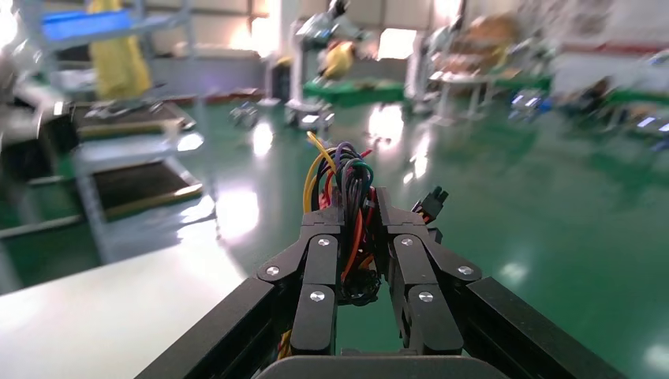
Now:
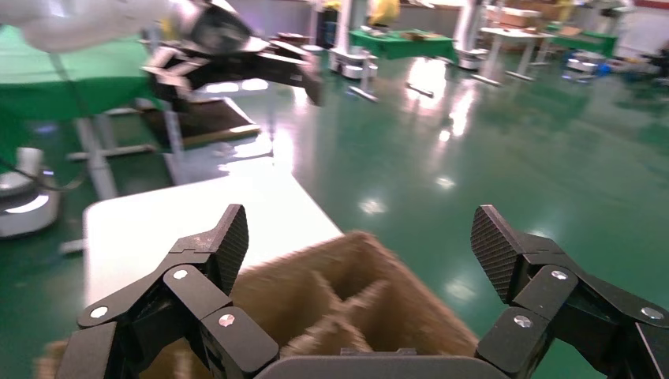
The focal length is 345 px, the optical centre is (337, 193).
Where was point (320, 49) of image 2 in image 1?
[276, 103]
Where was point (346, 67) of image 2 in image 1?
[302, 119]
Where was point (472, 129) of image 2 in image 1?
[433, 169]
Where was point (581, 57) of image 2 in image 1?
[523, 96]
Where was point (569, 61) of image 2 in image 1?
[514, 100]
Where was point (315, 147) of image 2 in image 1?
[272, 202]
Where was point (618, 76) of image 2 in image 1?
[558, 111]
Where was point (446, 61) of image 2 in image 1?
[402, 106]
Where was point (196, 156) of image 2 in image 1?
[125, 227]
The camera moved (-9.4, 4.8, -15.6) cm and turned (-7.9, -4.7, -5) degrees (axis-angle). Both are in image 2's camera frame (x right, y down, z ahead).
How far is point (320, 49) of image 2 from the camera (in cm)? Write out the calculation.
Same point in image 1: (276, 103)
Lens distortion: small
Corrected for the turn = (276, 103) rotated by (7.9, 4.7, 5) degrees = (313, 47)
Disparity in x = 313 - 320 = -7 px, too small to triangulate
Depth by eye ~ 570.9 cm
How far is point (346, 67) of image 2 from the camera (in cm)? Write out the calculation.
Same point in image 1: (302, 119)
Lens distortion: small
Corrected for the turn = (302, 119) rotated by (7.9, 4.7, 5) degrees = (339, 66)
Disparity in x = 339 - 346 = -7 px, too small to triangulate
Depth by eye ~ 454.7 cm
